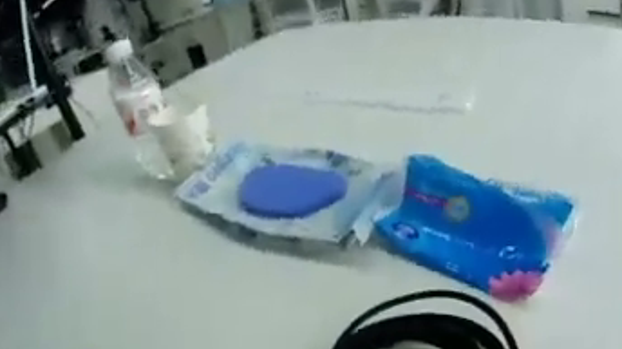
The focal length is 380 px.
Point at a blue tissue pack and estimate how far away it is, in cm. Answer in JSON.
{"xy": [472, 226], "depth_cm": 23.6}
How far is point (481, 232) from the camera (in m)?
0.231
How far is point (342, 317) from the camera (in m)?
0.228
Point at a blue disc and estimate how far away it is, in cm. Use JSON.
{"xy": [292, 190], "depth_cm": 34.2}
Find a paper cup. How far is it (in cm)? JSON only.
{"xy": [183, 136], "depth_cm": 39.3}
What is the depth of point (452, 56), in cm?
56.7
